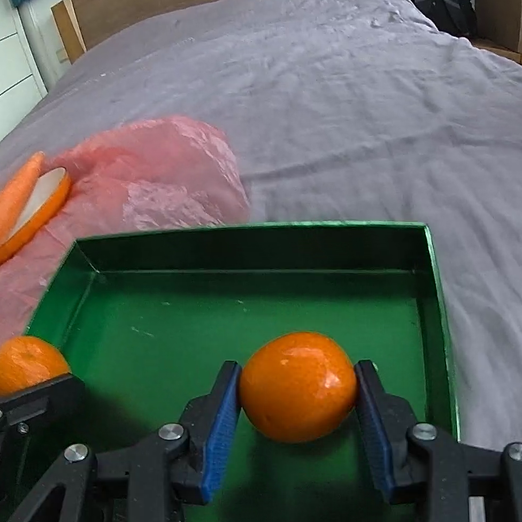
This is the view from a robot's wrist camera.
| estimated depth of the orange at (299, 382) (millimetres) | 99 |
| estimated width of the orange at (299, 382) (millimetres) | 39 |
